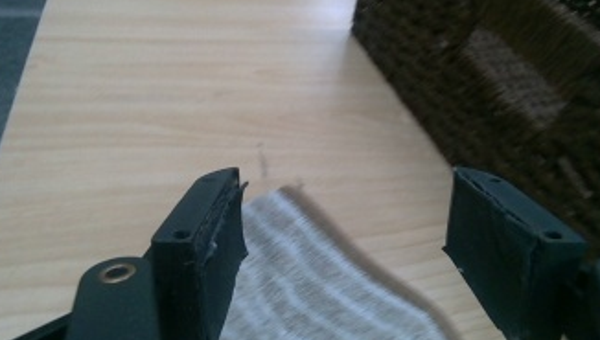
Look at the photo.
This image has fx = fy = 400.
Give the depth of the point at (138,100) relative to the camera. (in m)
0.274 m
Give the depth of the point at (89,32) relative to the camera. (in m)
0.317 m
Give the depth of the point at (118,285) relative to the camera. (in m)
0.063 m
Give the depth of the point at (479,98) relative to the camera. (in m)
0.247 m
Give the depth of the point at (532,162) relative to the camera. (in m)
0.216 m
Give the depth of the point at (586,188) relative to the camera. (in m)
0.191 m
